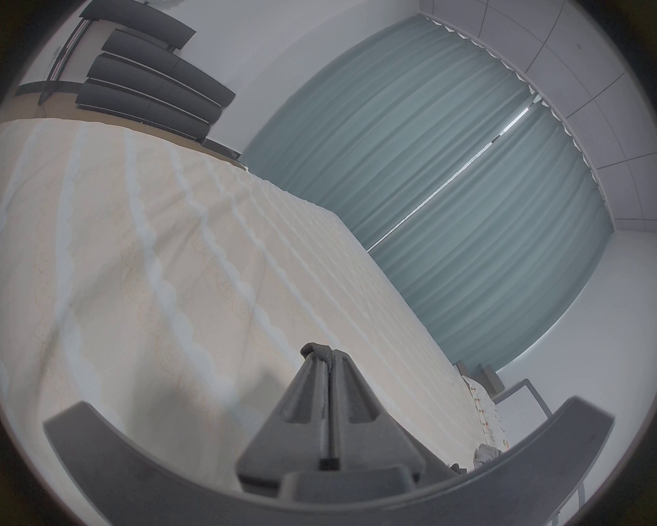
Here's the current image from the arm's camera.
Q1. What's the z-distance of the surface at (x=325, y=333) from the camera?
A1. Roughly 22.6 cm.

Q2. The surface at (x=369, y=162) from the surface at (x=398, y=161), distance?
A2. Roughly 22.6 cm.

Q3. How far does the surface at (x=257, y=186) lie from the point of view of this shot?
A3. Roughly 39.1 cm.

